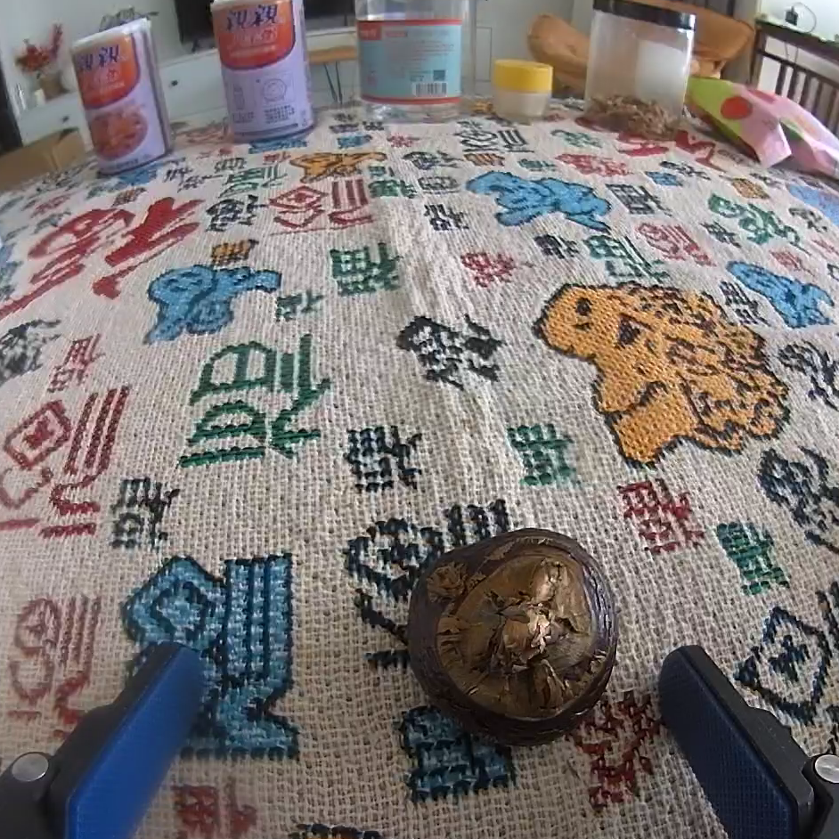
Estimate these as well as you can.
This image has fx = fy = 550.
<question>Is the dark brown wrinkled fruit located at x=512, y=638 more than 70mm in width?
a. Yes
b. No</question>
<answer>b</answer>
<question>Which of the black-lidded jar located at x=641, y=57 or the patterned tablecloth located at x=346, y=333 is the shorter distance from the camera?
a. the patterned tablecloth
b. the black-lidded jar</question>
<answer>a</answer>
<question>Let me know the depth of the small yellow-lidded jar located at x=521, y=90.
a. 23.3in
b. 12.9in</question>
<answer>b</answer>
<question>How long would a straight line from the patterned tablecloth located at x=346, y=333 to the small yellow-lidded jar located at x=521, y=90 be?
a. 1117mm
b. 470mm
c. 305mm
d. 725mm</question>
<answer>c</answer>
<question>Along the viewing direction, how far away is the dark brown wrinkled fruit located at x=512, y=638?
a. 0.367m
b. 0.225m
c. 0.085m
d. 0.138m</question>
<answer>c</answer>
